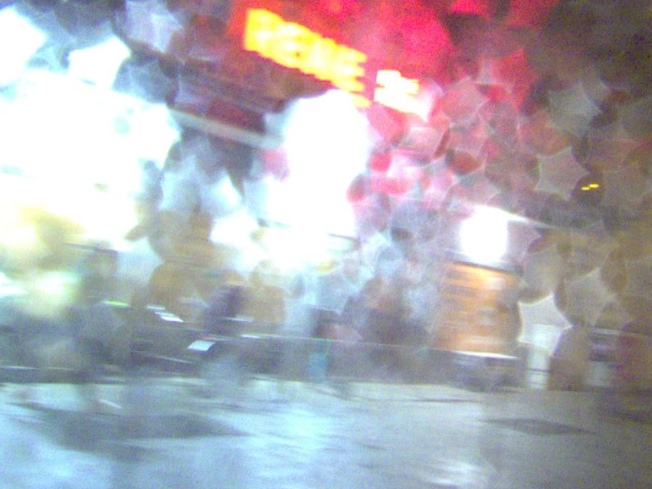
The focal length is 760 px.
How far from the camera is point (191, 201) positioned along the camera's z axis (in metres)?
10.9

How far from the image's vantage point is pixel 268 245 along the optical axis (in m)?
11.9

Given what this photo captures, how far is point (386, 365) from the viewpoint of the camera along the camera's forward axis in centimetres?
1378

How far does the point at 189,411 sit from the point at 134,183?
3.27m

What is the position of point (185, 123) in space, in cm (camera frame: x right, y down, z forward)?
(-189, -157, 1043)

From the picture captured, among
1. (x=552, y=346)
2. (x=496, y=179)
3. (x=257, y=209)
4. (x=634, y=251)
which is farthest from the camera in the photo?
(x=634, y=251)

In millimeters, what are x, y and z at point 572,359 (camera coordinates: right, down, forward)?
(6065, 2733, 18377)

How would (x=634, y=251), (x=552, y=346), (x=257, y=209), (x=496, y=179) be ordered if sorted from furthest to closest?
1. (x=634, y=251)
2. (x=552, y=346)
3. (x=496, y=179)
4. (x=257, y=209)

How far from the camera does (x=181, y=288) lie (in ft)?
35.5

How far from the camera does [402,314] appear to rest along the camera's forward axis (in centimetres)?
1395

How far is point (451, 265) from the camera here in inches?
585

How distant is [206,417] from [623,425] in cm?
782

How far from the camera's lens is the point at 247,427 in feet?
26.8

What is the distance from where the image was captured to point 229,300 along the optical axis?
9.81m

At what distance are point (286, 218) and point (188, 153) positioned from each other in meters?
1.99

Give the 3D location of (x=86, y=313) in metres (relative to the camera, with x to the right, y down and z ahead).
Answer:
(-2.42, 0.67, 7.63)

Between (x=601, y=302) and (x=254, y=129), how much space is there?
41.7ft

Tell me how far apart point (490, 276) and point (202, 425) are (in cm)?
869

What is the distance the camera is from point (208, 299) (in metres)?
11.1

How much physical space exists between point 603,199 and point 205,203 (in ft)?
38.5

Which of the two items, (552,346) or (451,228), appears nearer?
(451,228)

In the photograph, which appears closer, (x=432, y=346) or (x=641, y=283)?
(x=432, y=346)

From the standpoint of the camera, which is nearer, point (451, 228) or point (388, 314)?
point (388, 314)
